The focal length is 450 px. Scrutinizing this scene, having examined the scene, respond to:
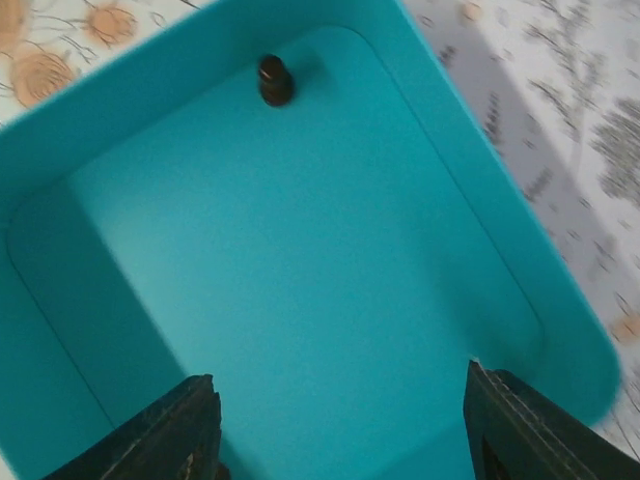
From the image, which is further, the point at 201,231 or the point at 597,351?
the point at 201,231

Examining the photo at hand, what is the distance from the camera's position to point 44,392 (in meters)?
0.175

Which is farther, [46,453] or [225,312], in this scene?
[225,312]

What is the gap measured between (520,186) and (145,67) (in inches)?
6.33

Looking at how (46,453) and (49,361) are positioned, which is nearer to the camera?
(46,453)

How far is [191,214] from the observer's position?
20.0cm

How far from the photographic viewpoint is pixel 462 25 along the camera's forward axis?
200mm

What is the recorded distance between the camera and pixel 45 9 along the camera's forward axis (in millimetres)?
203

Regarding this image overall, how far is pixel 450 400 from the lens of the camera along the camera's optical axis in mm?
197

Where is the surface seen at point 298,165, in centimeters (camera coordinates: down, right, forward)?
(-3.3, -0.9, 19.9)

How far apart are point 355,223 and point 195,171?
0.244ft

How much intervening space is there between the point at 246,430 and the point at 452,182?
144mm

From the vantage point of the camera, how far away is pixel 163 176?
0.656 feet

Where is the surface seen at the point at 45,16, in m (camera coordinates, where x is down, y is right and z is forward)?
(-0.100, -0.122, 0.203)

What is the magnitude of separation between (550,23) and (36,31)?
0.232 metres

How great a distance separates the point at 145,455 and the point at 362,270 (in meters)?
0.141

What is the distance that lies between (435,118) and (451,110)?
0.024 m

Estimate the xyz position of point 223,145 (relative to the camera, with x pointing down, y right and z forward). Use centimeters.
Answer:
(-4.2, -4.2, 20.0)

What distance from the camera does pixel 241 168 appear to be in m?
0.199

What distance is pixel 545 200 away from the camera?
0.198 meters

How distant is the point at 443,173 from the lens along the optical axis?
198mm
